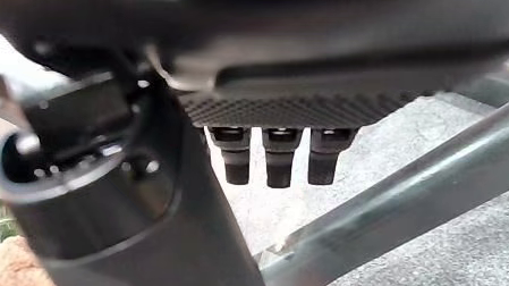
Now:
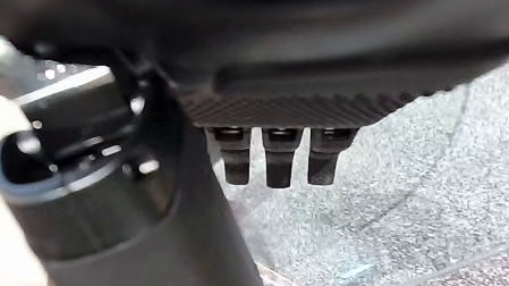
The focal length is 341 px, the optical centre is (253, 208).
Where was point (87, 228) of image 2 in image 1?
on the gripper
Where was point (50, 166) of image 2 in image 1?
on the gripper
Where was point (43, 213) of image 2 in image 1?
on the gripper
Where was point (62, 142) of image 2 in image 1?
on the gripper
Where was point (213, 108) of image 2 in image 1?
on the gripper
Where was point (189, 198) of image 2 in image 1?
on the gripper
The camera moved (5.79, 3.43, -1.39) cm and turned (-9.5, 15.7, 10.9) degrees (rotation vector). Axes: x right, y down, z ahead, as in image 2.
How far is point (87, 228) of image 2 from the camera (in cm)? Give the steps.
Same point in image 1: it moves with the camera, so can't triangulate
Estimated depth ≈ 7.1 cm
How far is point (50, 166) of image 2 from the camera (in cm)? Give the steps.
Same point in image 1: it moves with the camera, so can't triangulate
Estimated depth ≈ 7.1 cm
